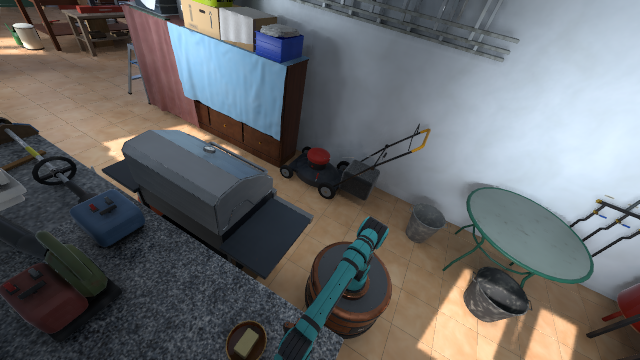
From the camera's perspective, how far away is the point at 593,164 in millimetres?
2058

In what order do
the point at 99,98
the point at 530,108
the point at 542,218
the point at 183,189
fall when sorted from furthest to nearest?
1. the point at 99,98
2. the point at 542,218
3. the point at 530,108
4. the point at 183,189

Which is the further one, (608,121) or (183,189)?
(608,121)

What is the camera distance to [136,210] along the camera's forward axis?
116.7 centimetres

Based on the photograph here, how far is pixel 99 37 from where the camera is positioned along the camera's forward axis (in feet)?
15.278

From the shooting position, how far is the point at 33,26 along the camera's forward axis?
4.322 meters

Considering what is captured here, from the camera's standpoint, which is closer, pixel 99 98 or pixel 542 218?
pixel 542 218

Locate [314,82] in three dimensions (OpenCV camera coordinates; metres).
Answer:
(-0.064, -1.133, 2.876)

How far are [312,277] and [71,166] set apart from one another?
61.87 inches

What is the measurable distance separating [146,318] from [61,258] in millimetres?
379

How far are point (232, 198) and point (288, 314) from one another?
1.941 ft

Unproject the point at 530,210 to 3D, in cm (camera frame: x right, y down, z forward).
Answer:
(194.2, 28.1, 228.4)

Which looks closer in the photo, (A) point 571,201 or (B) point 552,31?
(B) point 552,31

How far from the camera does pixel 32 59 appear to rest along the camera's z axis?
13.705ft

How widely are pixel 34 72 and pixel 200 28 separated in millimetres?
3489

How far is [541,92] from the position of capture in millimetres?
1977

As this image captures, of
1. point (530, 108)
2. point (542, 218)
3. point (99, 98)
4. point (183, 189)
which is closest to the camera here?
point (183, 189)

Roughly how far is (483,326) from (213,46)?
3.666 m

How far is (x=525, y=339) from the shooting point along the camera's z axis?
2.096 meters

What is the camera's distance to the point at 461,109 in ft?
7.566

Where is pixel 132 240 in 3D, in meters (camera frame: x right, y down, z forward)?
(-0.917, 0.296, 1.210)

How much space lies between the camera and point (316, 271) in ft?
5.751

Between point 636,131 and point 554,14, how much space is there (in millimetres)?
1074
